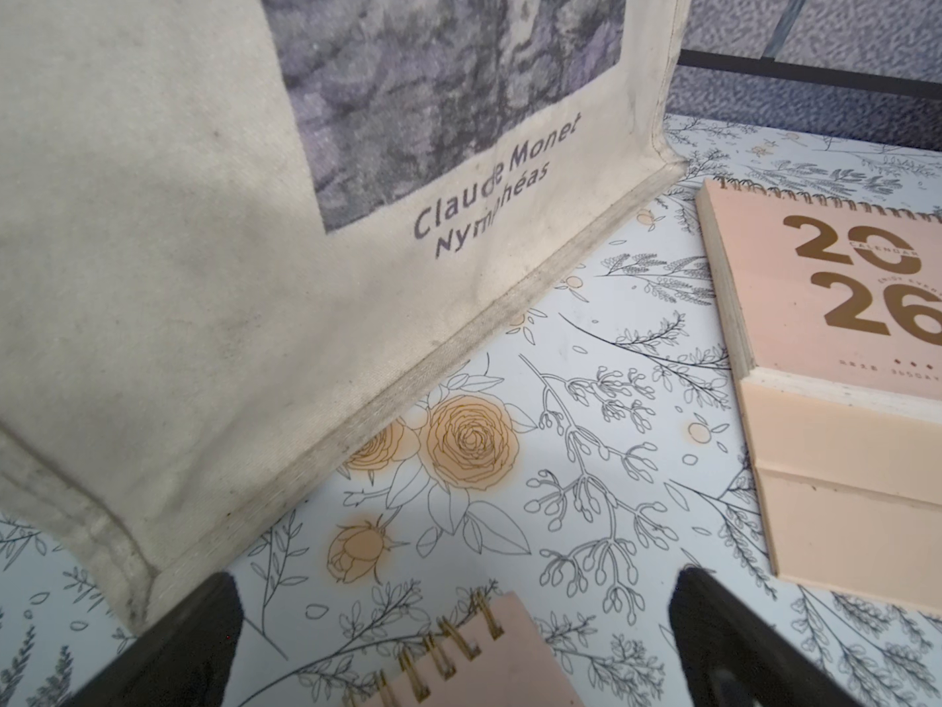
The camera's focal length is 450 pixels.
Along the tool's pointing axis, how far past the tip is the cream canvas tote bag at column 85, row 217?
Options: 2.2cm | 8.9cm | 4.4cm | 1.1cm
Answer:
2.2cm
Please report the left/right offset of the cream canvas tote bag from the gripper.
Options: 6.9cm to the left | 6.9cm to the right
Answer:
6.9cm to the left
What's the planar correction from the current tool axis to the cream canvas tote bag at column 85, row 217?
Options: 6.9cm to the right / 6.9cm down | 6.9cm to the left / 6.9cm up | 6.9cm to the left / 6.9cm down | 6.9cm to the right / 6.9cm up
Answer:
6.9cm to the left / 6.9cm up
